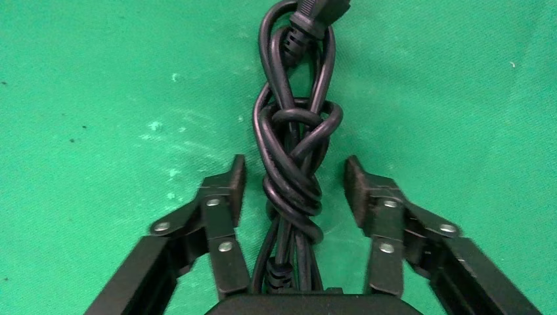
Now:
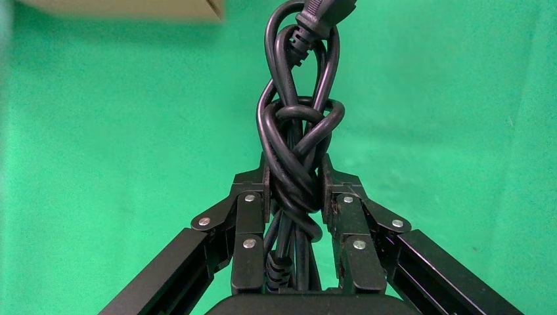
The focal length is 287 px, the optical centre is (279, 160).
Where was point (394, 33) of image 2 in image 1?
out of view
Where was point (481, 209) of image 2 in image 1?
[443, 189]
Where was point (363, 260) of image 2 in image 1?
on the gripper
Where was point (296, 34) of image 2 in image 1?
moved
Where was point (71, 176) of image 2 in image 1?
out of view
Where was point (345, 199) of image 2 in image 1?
on the gripper
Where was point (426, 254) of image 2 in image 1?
on the gripper
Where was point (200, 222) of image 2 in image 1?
on the gripper
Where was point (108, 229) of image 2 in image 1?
out of view
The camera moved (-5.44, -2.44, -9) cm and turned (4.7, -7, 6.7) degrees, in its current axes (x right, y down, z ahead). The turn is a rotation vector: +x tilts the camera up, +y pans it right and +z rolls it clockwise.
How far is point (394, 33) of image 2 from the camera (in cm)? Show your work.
Match in image 1: out of view, so can't triangulate
Depth by eye ≈ 24.8 cm
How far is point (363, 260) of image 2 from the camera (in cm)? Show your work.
Match in image 1: it moves with the camera, so can't triangulate
Depth by eye ≈ 9.0 cm
